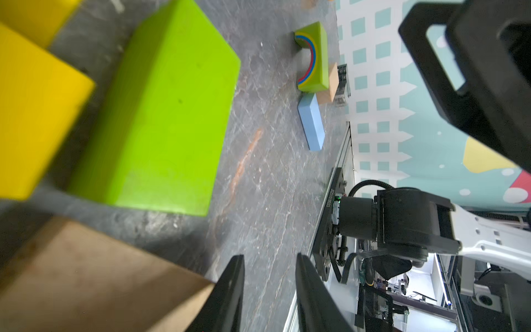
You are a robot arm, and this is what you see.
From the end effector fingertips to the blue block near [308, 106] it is 155 mm.
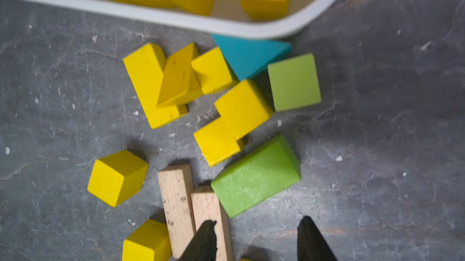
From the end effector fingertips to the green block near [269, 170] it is 56 mm.
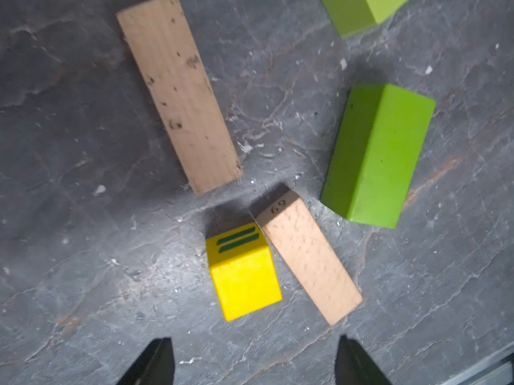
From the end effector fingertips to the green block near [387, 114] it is 107 mm.
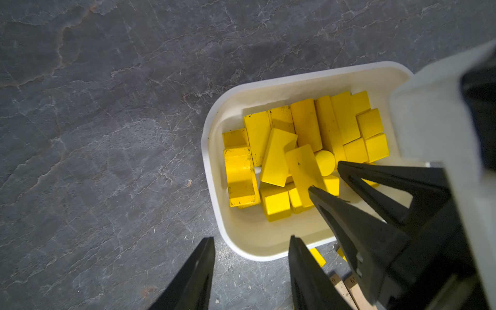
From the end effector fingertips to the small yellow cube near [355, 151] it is 188 mm.
